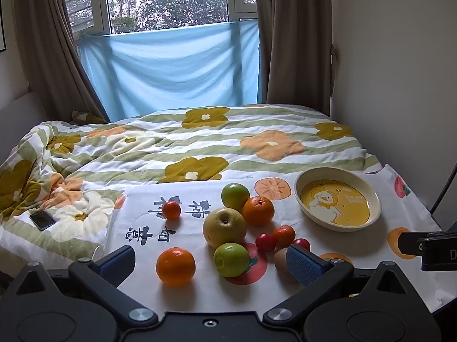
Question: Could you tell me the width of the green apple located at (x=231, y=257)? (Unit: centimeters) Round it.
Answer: about 5 centimeters

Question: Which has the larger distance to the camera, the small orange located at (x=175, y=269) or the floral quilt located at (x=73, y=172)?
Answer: the floral quilt

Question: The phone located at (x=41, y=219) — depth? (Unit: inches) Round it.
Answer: about 30 inches

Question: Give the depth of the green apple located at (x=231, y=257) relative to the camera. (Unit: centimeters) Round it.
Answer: about 34 centimeters

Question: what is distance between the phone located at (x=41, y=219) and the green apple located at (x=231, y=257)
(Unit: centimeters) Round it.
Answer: about 83 centimeters

